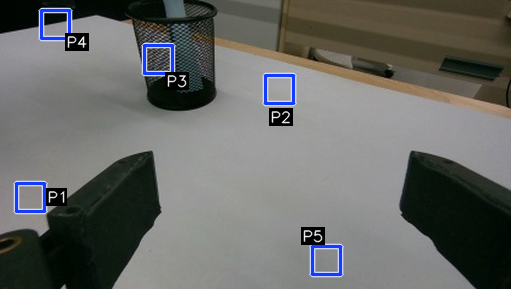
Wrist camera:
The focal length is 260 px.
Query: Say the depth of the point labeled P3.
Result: 10.3 inches
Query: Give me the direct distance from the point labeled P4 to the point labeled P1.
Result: 19.2 inches
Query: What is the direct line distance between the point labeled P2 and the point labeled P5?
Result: 9.3 inches
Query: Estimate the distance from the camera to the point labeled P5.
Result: 6.6 inches
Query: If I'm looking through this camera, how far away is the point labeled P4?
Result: 20.4 inches
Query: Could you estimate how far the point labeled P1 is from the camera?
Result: 7.5 inches
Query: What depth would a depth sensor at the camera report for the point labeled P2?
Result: 13.8 inches
